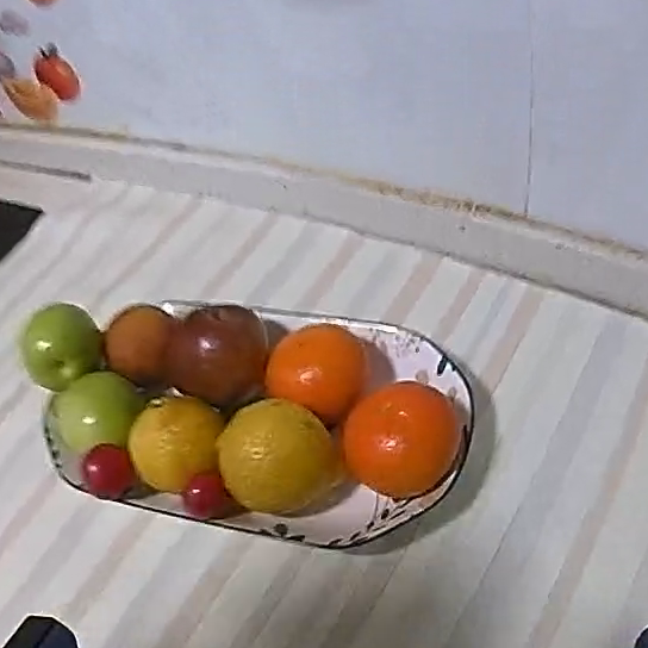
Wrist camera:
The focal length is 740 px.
The true width of the orange at (400, 432) is 5.9 cm.
The oval patterned ceramic plate lies at roughly 39.1 cm from the camera.
Between the oval patterned ceramic plate at (354, 518) and the orange at (400, 432), the distance is 5.7 cm.
